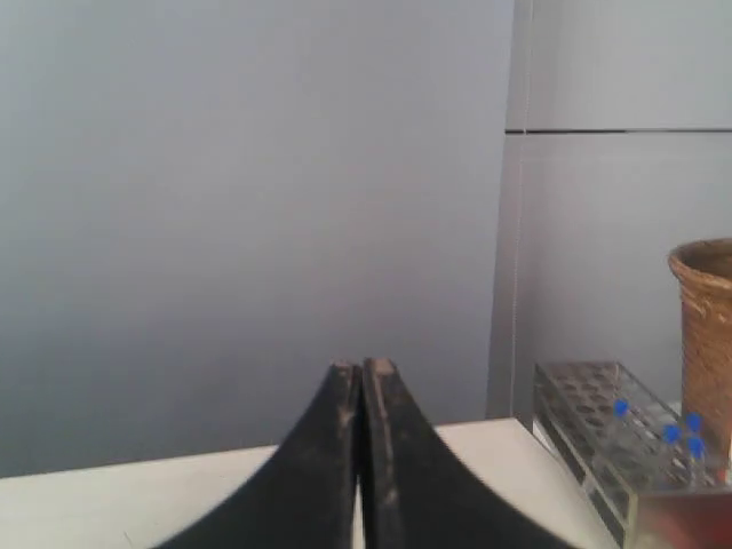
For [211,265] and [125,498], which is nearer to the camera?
[125,498]

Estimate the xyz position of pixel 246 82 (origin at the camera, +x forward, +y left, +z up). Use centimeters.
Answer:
(87.7, 18.3, 26.1)

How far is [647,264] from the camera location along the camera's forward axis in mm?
1075

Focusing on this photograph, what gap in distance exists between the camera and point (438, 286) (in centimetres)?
106.5

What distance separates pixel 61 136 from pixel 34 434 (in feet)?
1.639

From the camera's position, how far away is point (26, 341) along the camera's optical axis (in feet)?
2.988

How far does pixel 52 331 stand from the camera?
0.916 meters

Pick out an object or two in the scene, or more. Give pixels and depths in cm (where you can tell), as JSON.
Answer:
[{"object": "test-tube rack", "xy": [594, 424], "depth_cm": 66.3}, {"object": "wicker basket", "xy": [705, 332]}]

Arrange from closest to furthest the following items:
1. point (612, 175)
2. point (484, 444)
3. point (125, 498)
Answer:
point (125, 498), point (484, 444), point (612, 175)

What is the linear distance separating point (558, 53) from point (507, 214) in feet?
0.978

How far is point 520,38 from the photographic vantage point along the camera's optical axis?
0.985m

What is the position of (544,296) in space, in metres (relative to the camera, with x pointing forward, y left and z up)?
(1.100, -0.351, -0.089)

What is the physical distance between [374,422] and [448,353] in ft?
3.421

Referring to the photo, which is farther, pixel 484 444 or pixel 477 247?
pixel 477 247

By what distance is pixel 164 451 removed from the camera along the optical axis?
3.337 feet

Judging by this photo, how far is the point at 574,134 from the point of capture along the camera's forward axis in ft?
3.372

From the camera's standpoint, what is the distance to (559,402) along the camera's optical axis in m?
0.721

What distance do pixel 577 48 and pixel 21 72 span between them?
2.910ft
